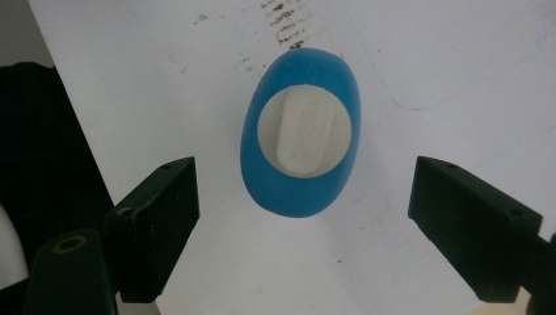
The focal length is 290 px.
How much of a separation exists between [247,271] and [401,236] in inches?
6.19

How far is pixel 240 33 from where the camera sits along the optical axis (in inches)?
11.68

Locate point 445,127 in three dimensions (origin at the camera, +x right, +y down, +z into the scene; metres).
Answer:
(0.169, -0.029, 0.286)

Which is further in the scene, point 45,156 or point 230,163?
point 45,156

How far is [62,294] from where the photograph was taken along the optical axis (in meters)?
0.049

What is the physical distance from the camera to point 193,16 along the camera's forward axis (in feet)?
0.981

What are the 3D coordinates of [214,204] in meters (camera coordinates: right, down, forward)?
(-0.064, 0.047, 0.289)

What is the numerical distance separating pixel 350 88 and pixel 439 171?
0.188ft

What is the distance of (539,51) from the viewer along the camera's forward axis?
287 millimetres

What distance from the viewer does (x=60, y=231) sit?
401mm

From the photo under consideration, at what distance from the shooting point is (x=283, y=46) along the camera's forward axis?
0.295 meters

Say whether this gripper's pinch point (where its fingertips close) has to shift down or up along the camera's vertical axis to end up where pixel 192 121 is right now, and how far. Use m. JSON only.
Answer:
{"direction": "up", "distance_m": 0.043}

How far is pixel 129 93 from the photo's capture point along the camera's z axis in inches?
11.70

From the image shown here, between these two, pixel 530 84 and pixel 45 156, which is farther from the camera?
pixel 45 156

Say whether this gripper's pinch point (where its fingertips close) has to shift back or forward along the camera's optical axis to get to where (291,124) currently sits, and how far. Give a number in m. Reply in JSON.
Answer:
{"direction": "back", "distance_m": 0.021}

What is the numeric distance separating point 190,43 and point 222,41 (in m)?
0.033

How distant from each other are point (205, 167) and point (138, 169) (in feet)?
0.229

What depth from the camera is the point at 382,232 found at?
282mm

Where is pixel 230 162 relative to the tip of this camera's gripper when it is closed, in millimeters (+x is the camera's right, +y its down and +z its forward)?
(-57, -2, 178)

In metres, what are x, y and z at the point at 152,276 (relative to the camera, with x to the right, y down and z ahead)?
(-0.031, 0.029, 0.070)

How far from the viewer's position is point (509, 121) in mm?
284

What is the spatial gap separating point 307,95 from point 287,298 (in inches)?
9.64

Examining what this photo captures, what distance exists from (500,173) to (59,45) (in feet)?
1.558

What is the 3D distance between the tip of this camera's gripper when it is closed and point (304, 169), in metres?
0.020

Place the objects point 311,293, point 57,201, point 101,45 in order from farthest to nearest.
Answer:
point 57,201 > point 101,45 > point 311,293

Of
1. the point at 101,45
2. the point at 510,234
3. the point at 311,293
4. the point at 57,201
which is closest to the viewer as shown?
the point at 510,234

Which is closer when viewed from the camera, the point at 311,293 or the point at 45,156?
the point at 311,293
